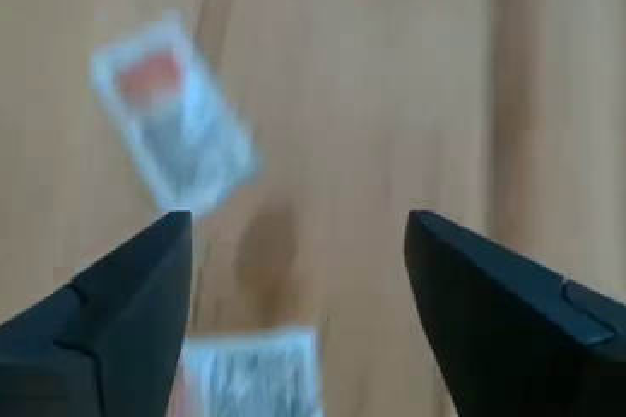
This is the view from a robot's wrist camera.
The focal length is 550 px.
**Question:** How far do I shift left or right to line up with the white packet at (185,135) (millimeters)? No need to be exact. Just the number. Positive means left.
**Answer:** 32

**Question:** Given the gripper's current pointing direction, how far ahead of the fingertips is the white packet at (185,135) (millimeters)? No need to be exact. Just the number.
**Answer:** 64

